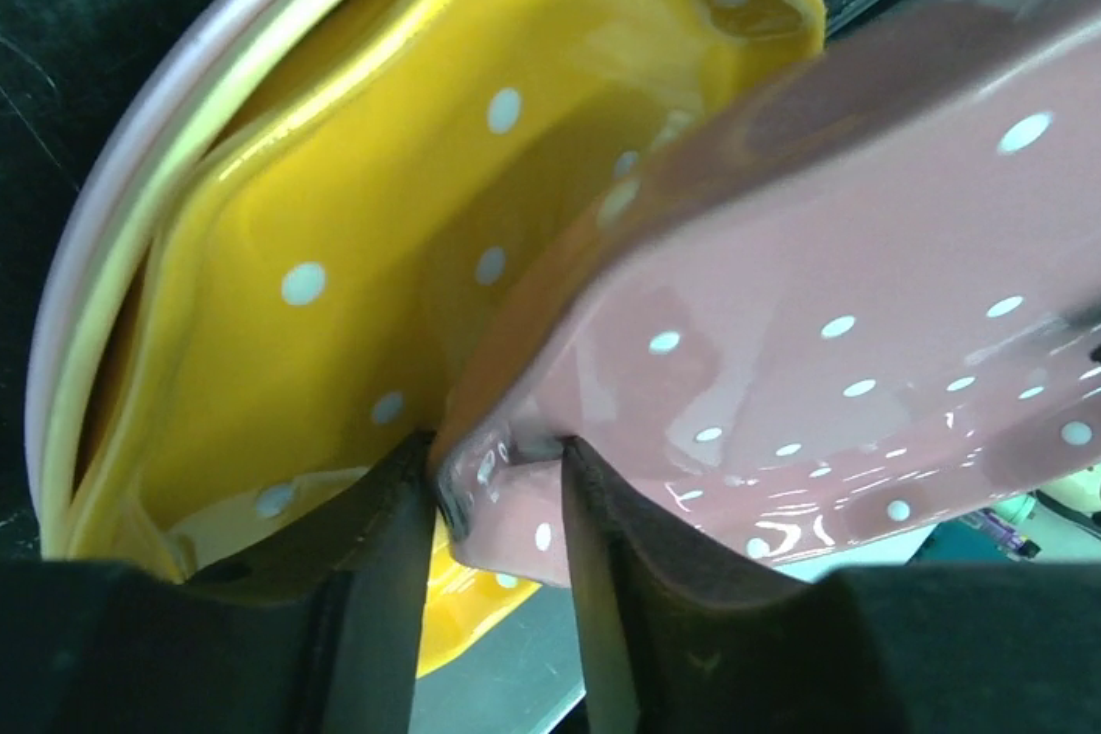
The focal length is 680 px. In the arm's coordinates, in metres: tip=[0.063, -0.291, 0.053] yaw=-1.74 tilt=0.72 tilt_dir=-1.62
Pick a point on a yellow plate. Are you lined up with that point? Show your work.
Yellow plate: at (475, 104)
Spot straight below the gripper: (495, 447)
Offset right in the image ~ 0.007 m (as if seen from straight overhead; perspective puts the point's pixel left of the landing spot)
Offset up in the image ~ 0.071 m
Image right, in the arm's axes = (cos(yaw), sin(yaw)) = (cos(-1.74), sin(-1.74)) = (-0.168, -0.986)
Image up, in the arm's axes = (-sin(yaw), cos(yaw)) = (0.986, -0.168)
Move = offset right * image right + offset up * image up = 0.007 * (-0.168, -0.986) + 0.071 * (0.986, -0.168) = (0.069, -0.019) m
Goal = tip + move = (0.063, -0.291) + (0.069, -0.019) = (0.132, -0.310) m
Distance to move = sqrt(0.069**2 + (-0.019)**2) = 0.072 m
Lined up (within 0.02 m)? 0.072 >= 0.02, so no
